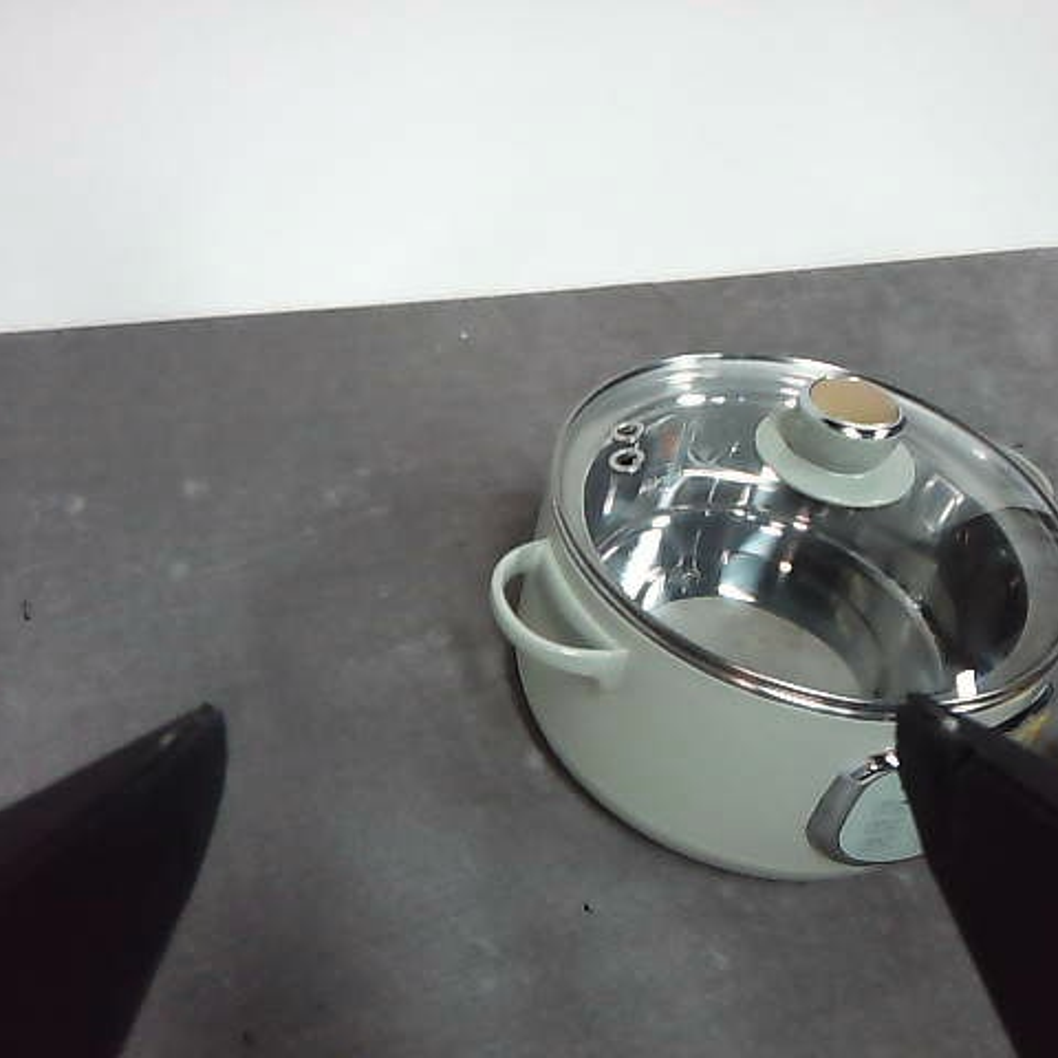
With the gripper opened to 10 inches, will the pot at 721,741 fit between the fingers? yep
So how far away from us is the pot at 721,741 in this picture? 15.4 inches
